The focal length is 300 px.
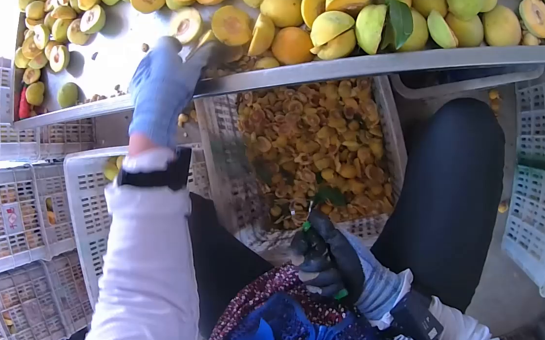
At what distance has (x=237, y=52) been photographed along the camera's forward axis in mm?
395

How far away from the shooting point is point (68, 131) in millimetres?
895

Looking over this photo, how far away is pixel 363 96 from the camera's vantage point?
1.987 ft

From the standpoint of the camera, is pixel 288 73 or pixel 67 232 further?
pixel 67 232

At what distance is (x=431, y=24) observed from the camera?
29.1cm

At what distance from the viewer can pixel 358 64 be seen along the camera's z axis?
32.5cm

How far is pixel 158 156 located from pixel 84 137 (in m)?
0.91

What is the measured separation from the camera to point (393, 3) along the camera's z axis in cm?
27.1

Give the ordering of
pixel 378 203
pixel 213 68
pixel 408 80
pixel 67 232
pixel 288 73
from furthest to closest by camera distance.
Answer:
pixel 67 232 > pixel 378 203 > pixel 408 80 > pixel 213 68 > pixel 288 73

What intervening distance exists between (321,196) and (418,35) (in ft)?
1.50

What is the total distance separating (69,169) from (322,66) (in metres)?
0.76

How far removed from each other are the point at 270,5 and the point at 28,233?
100.6 cm

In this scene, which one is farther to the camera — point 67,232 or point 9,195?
point 67,232

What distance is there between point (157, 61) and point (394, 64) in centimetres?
27.7

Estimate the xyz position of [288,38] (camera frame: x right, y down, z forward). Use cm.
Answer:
(2.5, -16.4, 35.5)

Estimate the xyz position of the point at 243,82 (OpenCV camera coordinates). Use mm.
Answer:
(-36, -110, 368)

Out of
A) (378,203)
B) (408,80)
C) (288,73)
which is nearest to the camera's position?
(288,73)

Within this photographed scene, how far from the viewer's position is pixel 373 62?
319 millimetres

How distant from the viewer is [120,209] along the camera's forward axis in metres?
0.28

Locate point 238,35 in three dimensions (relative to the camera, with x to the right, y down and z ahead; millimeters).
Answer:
(-43, -183, 378)

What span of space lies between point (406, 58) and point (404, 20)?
0.05 m

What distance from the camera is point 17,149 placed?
0.68 metres
